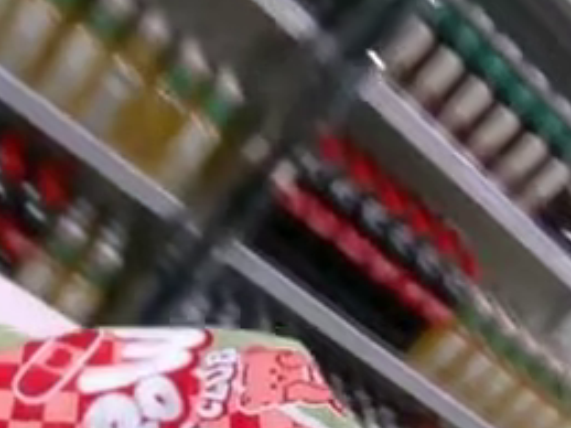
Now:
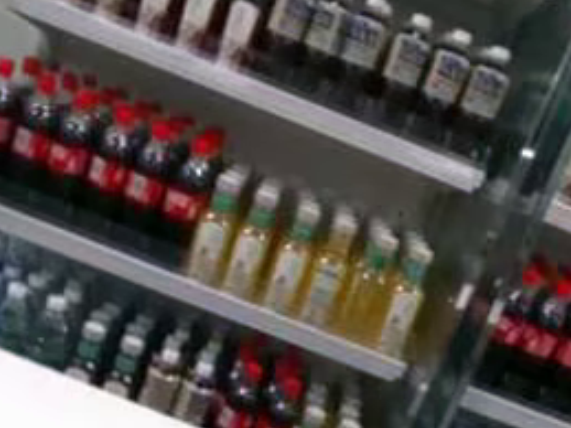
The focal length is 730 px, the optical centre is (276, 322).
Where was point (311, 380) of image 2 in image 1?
[78, 194]
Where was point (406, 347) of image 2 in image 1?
[189, 187]
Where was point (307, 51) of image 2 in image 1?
out of view
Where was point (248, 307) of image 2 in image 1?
[23, 92]
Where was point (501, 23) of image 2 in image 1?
out of view
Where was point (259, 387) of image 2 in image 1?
[15, 184]
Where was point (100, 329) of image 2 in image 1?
out of view
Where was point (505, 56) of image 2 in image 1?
out of view
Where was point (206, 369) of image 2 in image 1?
out of view
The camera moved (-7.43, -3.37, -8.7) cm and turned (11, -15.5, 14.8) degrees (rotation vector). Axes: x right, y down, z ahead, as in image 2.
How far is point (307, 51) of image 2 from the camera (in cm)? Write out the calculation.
Same point in image 1: out of view, so can't triangulate
Depth ~ 124.2 cm
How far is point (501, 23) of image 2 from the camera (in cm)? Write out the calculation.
Same point in image 1: out of view, so can't triangulate
Depth ~ 142.2 cm
